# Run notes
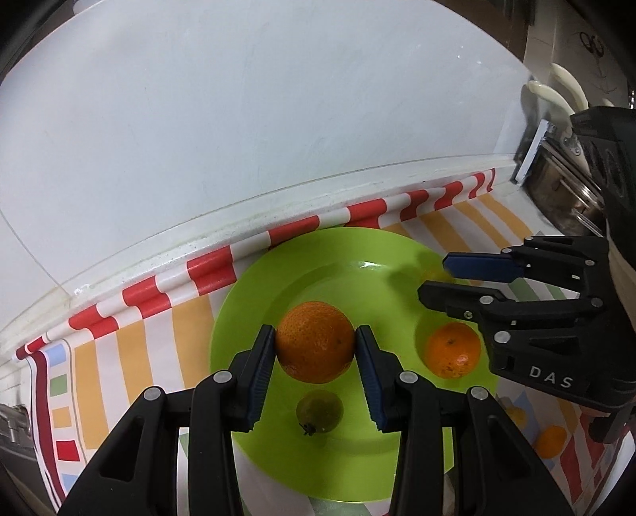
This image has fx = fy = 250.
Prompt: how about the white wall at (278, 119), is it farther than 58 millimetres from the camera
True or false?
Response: true

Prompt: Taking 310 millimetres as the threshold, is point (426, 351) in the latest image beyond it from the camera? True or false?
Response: false

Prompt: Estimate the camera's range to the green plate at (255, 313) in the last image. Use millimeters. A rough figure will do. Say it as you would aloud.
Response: one hundred seventy-four millimetres

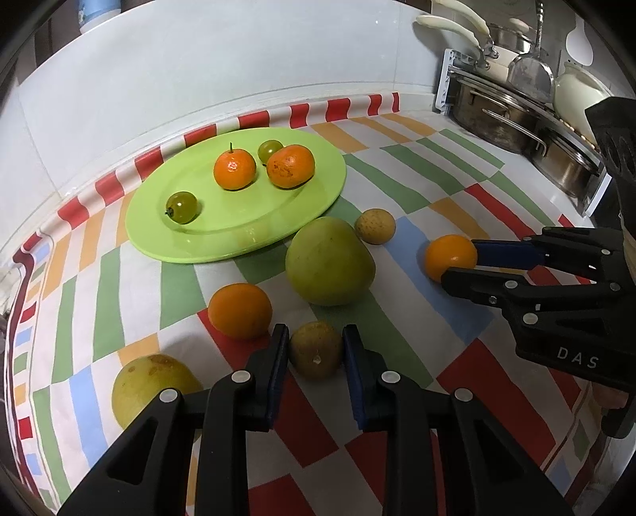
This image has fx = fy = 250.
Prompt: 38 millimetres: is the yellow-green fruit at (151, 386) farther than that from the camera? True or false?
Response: true

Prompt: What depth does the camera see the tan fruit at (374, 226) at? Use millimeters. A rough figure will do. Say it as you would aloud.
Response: one hundred sixty millimetres

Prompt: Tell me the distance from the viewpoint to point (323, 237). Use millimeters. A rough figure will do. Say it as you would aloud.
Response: one hundred seventeen millimetres

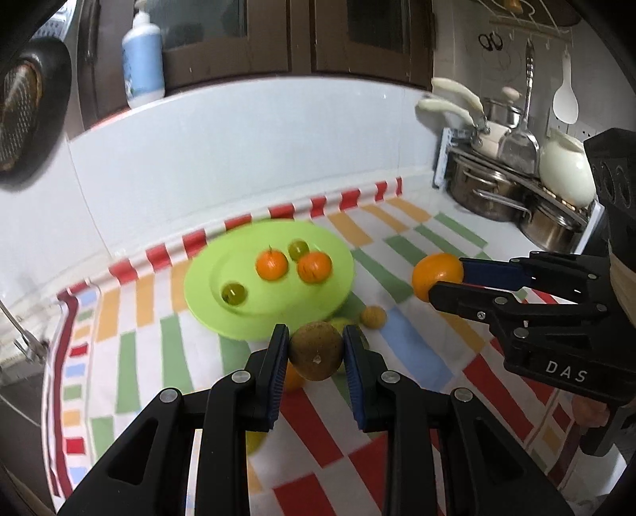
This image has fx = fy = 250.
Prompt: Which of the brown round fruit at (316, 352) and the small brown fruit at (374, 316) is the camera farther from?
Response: the small brown fruit

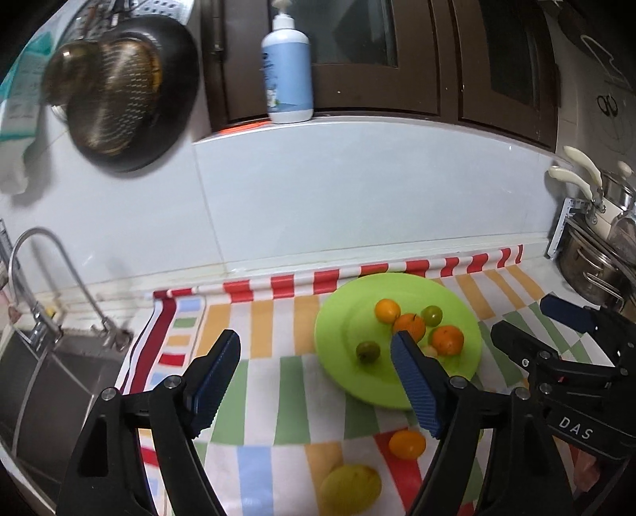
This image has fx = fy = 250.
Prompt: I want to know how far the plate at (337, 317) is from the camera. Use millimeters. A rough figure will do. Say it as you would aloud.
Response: three hundred fourteen millimetres

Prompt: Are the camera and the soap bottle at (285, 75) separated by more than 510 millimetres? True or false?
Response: false

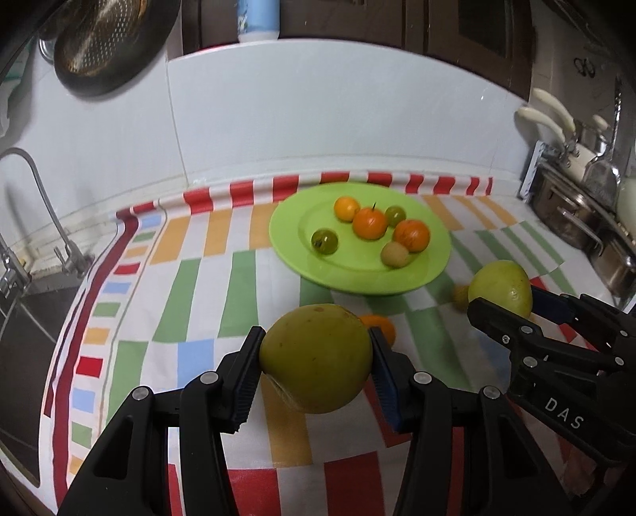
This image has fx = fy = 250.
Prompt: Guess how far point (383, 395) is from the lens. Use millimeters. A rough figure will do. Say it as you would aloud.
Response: eighty-one millimetres

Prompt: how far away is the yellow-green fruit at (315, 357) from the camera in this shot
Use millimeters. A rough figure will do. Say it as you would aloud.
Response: eighty-three millimetres

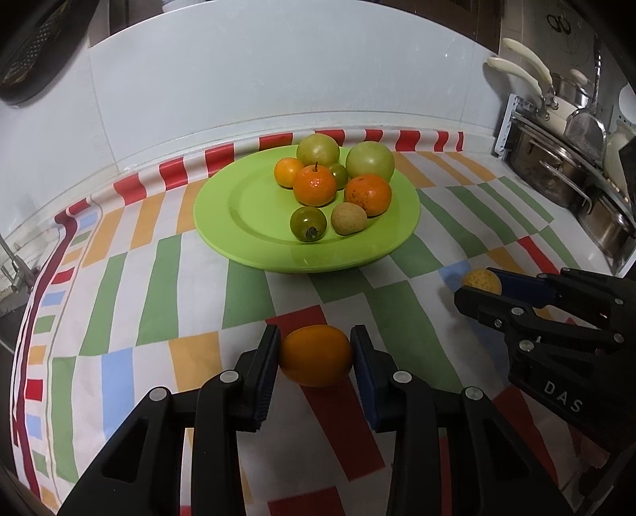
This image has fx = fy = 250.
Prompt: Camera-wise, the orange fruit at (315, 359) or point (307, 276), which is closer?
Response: the orange fruit at (315, 359)

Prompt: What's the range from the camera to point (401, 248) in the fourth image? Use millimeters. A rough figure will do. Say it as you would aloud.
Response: three hundred seventy-one millimetres

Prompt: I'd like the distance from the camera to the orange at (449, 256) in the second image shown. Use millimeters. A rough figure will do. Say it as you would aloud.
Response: one hundred thirty-four millimetres

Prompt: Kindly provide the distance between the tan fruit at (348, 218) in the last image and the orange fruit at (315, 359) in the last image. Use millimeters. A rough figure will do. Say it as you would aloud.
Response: one hundred eighteen millimetres

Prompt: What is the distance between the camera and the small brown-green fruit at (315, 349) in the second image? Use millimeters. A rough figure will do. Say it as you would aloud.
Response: one hundred one millimetres

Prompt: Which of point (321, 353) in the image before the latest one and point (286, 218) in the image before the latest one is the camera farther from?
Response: point (286, 218) in the image before the latest one

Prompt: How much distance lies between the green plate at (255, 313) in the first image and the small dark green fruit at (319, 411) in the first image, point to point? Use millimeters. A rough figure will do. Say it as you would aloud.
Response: eighty-four millimetres

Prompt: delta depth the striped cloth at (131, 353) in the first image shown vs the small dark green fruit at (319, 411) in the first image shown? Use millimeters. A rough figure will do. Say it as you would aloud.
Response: thirty-six millimetres

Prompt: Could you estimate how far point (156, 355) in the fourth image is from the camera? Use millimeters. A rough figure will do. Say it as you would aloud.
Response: two hundred eighty-two millimetres

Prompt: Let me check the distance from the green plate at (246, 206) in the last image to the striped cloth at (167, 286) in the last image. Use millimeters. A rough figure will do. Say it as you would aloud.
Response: one hundred seven millimetres

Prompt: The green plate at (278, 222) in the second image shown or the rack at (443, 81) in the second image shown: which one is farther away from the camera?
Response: the rack

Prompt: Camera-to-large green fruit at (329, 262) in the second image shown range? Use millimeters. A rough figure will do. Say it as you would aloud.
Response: one hundred twelve millimetres

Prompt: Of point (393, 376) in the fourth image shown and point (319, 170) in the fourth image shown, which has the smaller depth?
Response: point (393, 376) in the fourth image shown

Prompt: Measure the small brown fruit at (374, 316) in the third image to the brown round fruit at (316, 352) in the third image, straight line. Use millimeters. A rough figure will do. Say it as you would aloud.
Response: one hundred fifty-one millimetres

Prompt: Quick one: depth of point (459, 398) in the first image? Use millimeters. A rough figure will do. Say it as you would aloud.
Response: sixty-six millimetres

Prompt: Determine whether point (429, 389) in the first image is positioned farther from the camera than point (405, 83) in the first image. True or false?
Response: false

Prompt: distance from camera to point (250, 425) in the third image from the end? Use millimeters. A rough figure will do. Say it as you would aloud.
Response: two hundred thirteen millimetres

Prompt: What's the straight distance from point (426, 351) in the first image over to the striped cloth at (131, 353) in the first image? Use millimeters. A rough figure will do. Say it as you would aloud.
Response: two hundred thirty-eight millimetres

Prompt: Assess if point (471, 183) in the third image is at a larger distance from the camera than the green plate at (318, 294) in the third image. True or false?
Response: true

